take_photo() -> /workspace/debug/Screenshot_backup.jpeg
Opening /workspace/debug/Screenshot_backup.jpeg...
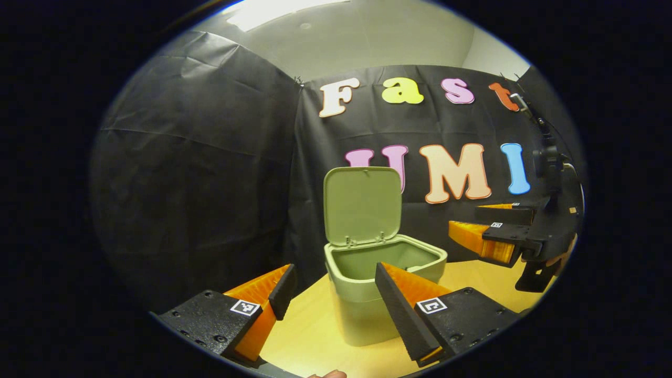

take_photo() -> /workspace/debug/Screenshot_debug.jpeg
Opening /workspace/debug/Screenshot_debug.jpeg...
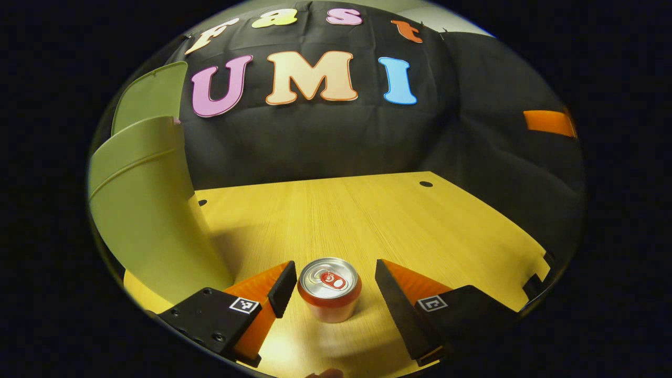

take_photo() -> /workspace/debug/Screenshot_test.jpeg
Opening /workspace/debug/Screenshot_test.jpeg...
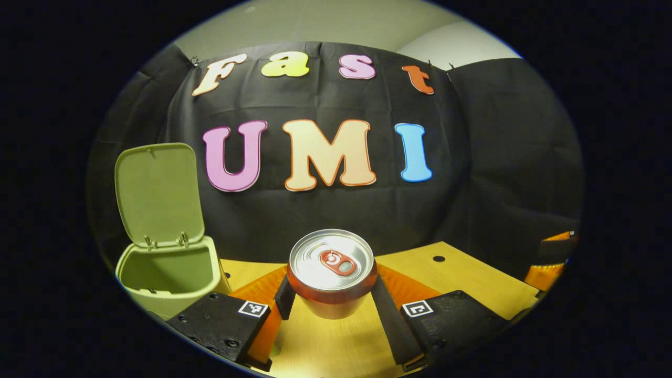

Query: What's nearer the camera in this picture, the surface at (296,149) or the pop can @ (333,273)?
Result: Should be the pop can @ (333,273).
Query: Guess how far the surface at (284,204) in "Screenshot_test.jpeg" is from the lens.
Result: About 59.1 centimeters from the camera.
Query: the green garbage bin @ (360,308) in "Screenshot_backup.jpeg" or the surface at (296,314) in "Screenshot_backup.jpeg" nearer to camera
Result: Closer: the green garbage bin @ (360,308) in "Screenshot_backup.jpeg"
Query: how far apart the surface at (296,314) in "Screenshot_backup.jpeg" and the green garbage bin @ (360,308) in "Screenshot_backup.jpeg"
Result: About 33.3 centimeters apart.
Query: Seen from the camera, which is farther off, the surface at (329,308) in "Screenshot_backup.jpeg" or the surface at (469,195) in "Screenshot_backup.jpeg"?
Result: The more distant is the surface at (469,195) in "Screenshot_backup.jpeg".
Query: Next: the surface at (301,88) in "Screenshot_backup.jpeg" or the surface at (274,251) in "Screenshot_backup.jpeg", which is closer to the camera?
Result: The surface at (274,251) in "Screenshot_backup.jpeg", by the look of it.
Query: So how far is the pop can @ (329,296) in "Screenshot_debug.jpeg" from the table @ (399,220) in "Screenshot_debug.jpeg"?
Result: I'd say 33.2 centimeters.
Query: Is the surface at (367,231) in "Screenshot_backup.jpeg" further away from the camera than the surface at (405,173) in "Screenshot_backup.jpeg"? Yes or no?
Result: No.
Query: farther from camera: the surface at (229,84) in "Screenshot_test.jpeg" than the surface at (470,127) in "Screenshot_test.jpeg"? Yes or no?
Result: No.
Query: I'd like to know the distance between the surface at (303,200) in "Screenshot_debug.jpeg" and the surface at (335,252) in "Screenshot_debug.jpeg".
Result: Approximately 23.5 centimeters.
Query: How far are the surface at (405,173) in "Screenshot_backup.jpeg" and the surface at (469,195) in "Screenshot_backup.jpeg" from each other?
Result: I'd say 33.9 centimeters.
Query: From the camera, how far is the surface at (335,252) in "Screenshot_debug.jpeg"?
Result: Its depth is about 30.0 centimeters.
